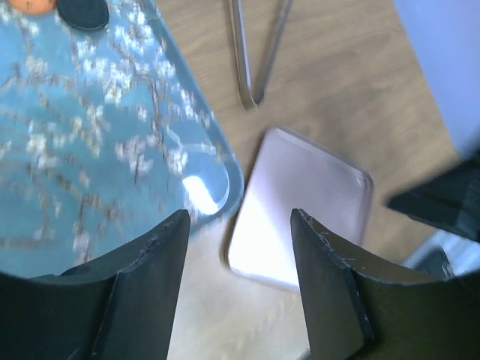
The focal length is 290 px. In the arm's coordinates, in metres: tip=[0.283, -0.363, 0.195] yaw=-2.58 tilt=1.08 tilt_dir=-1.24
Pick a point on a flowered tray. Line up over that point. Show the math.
Flowered tray: at (114, 144)
Going straight down, the gripper lands at: (173, 222)
Gap right in the image ~ -0.063 m
Gap up in the image ~ 0.079 m
Image right, in the arm's axes = (cos(yaw), sin(yaw)) = (cos(-2.58), sin(-2.58)) = (-0.846, -0.533)
Image up, in the arm's axes = (-sin(yaw), cos(yaw)) = (0.533, -0.846)
Move = gap right * image right + gap up * image up = -0.063 * (-0.846, -0.533) + 0.079 * (0.533, -0.846) = (0.095, -0.033) m
Target = tip + move = (0.283, -0.363) + (0.095, -0.033) = (0.378, -0.396) m
Distance to move = sqrt(0.095**2 + (-0.033)**2) = 0.101 m
Lined up to begin with (within 0.02 m)? 0.101 >= 0.02, so no
